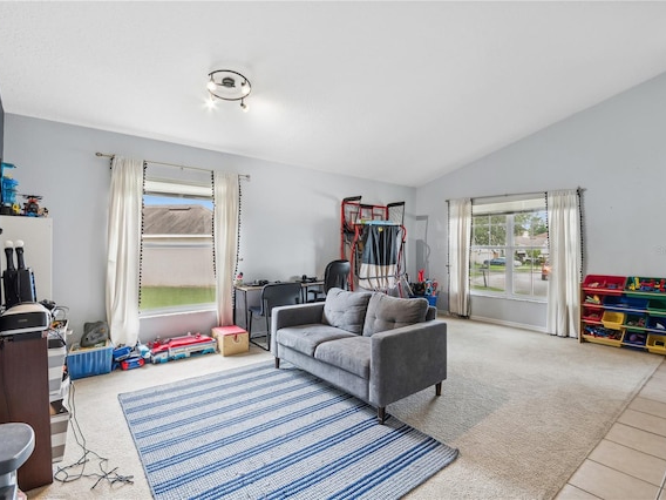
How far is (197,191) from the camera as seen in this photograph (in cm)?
424

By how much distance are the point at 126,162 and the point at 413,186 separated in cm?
513

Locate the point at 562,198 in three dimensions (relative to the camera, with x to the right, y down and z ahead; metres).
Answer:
(3.34, -0.75, 4.98)

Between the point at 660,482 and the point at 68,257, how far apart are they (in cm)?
494

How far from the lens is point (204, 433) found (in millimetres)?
2252

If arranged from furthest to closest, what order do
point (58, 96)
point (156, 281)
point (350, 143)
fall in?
point (350, 143)
point (156, 281)
point (58, 96)

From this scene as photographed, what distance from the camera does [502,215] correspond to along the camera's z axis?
5.74 metres

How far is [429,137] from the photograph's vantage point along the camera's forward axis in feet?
16.0

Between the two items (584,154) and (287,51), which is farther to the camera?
(584,154)

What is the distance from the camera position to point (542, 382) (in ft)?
10.8

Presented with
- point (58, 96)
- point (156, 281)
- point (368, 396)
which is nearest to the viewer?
point (368, 396)

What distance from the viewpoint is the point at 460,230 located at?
6067 mm

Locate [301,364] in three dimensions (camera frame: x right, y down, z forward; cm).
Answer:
(-29, 106, 309)

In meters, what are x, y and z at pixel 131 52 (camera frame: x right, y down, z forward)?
(-1.56, -1.53, 2.52)

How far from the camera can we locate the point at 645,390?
3147 mm

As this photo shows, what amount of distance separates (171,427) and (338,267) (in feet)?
10.3

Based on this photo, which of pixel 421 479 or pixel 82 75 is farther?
pixel 82 75

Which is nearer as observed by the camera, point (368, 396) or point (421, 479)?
point (421, 479)

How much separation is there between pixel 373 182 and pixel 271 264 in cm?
261

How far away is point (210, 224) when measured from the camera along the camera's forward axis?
14.4 ft

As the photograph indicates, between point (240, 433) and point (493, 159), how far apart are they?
5.62 meters

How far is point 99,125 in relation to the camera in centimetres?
345

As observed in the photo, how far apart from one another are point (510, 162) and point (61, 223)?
624cm
